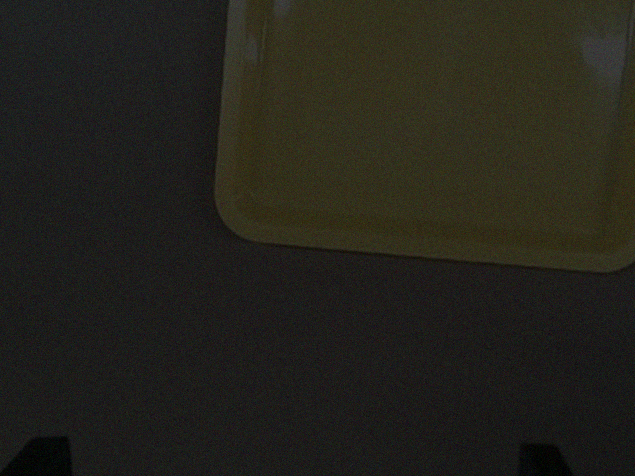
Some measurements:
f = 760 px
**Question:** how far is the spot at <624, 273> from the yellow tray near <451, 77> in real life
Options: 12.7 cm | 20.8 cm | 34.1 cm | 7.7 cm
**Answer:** 20.8 cm

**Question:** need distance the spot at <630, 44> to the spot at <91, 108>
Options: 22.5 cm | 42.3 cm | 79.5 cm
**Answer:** 42.3 cm

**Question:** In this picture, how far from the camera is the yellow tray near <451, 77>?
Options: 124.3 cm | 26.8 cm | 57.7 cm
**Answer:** 57.7 cm

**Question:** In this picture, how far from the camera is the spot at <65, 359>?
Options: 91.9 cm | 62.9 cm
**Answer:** 62.9 cm

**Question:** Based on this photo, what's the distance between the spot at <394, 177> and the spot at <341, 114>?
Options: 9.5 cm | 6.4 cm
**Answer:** 6.4 cm

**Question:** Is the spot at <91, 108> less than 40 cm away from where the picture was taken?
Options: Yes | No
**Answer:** No

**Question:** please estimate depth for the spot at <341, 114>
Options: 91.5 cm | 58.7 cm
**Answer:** 58.7 cm

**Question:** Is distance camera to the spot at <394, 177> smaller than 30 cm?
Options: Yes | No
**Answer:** No

